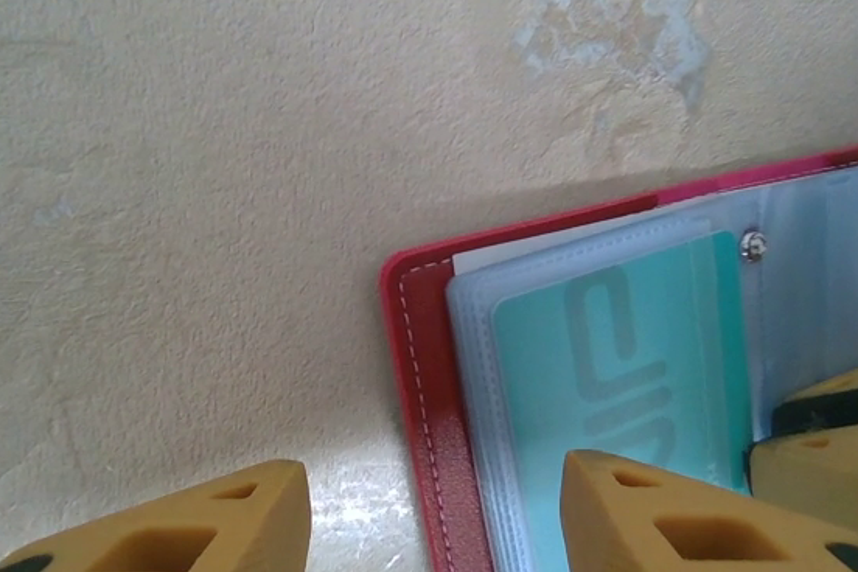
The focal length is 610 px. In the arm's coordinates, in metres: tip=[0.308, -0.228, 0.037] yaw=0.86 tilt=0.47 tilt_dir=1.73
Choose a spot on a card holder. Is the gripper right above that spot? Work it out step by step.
Card holder: at (423, 404)
Where the gripper would land: (397, 435)
Error right in the picture ≈ 0.005 m
Error up in the picture ≈ 0.007 m
Picture right, in the arm's axes = (cos(yaw), sin(yaw)) = (cos(0.86), sin(0.86)) = (0.652, 0.758)
Picture up, in the arm's axes = (-sin(yaw), cos(yaw)) = (-0.758, 0.652)
Move = error right × picture right + error up × picture up = 0.005 × (0.652, 0.758) + 0.007 × (-0.758, 0.652) = (-0.002, 0.008) m
New position = tip + move = (0.308, -0.228) + (-0.002, 0.008) = (0.306, -0.220) m
Distance to move = √((-0.002)² + 0.008²) = 0.008 m
Lined up (within 0.02 m)? 0.008 < 0.02, so yes
